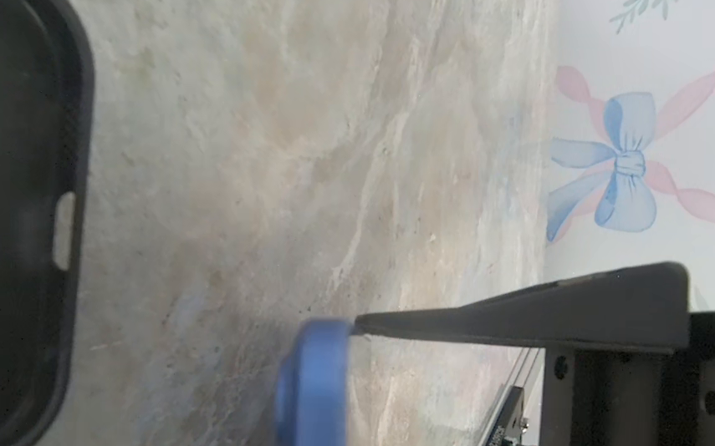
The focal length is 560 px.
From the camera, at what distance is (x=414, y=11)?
9.96 inches

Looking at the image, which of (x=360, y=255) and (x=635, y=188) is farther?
(x=635, y=188)

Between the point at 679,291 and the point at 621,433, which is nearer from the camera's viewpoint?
the point at 679,291

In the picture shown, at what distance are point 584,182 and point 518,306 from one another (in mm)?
590

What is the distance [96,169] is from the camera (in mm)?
109

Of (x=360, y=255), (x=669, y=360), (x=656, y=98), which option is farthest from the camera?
(x=656, y=98)

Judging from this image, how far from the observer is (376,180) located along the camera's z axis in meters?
0.228

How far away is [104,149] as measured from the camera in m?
0.111

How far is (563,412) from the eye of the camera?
0.591ft

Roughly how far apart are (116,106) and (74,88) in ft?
0.051

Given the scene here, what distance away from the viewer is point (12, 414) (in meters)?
0.089

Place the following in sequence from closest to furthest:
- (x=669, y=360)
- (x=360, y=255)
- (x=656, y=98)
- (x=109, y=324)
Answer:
(x=109, y=324) < (x=669, y=360) < (x=360, y=255) < (x=656, y=98)

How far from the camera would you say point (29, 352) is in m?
0.093

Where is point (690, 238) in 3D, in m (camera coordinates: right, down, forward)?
(0.362, 0.021, 0.647)

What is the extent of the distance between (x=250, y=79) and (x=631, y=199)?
24.15 inches

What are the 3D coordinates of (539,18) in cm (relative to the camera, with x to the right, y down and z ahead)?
(14.6, -15.2, 49.4)

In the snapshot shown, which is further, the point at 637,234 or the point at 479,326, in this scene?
the point at 637,234

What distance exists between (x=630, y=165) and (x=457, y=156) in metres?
0.415

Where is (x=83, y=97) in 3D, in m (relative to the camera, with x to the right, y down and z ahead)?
(-0.048, -0.020, 0.097)

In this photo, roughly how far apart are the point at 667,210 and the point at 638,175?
0.048 m

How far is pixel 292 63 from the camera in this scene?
0.170 m

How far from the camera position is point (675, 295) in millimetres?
137

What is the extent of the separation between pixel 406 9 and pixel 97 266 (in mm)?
178
